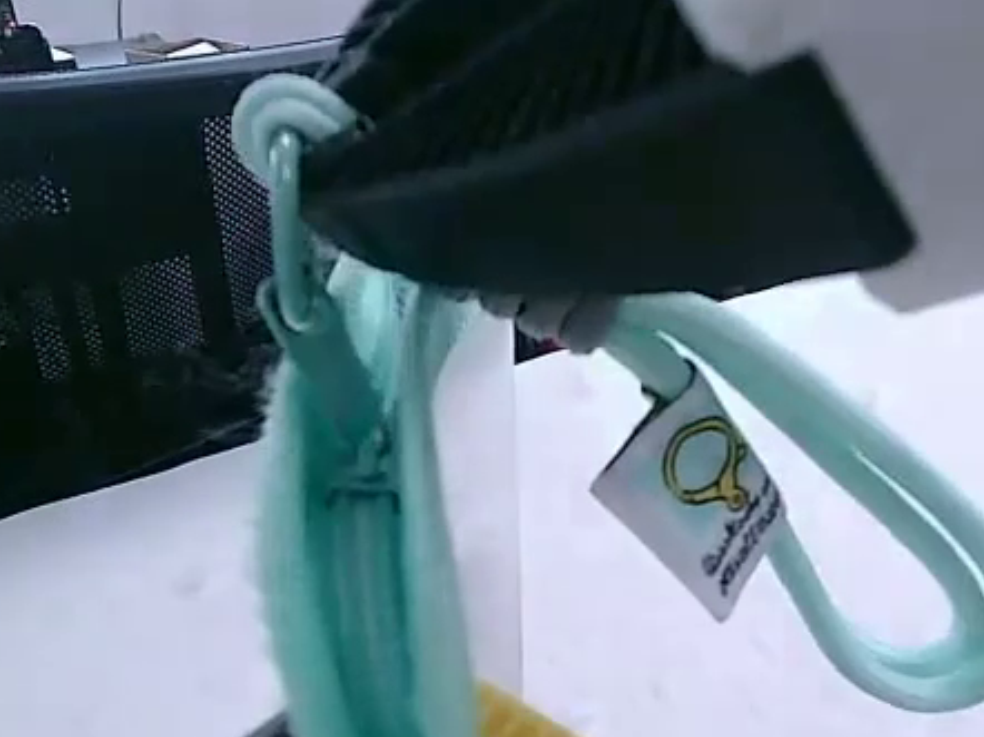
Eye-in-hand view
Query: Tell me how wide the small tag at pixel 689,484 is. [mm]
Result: About 22 mm
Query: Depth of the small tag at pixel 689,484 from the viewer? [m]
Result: About 0.156 m
